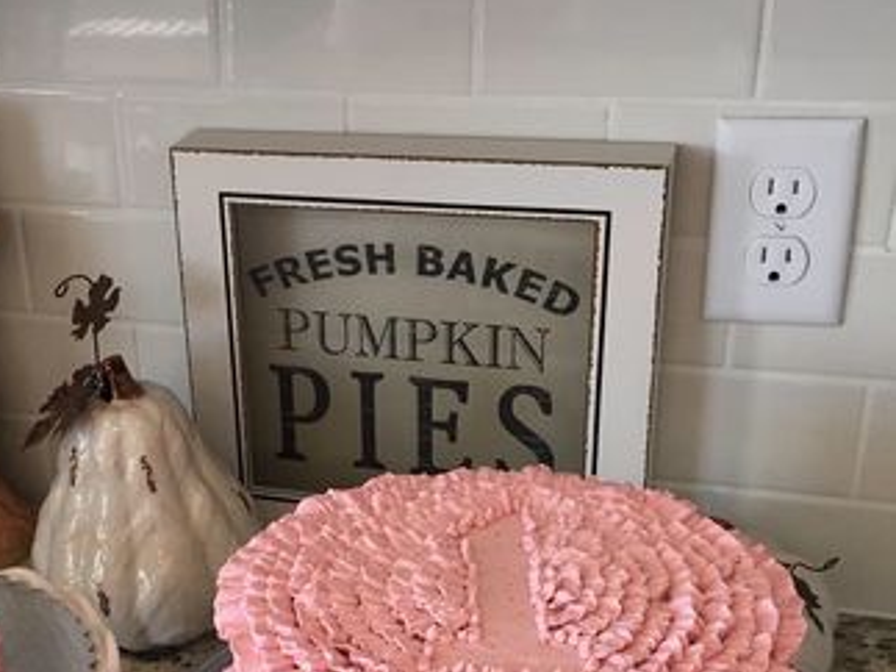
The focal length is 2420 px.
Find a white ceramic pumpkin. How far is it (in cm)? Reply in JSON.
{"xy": [140, 515], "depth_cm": 124.2}
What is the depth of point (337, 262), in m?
1.249
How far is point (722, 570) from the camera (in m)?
1.034
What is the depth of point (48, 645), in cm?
114.5
